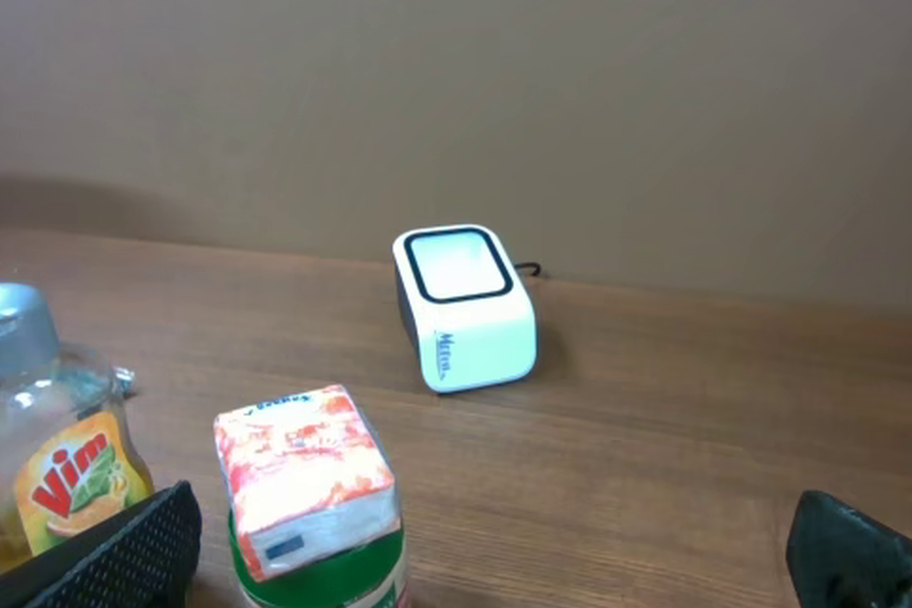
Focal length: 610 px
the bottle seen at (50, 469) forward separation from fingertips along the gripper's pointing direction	4 in
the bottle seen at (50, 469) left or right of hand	Left
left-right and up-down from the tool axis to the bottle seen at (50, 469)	Left: 7 in; down: 3 in
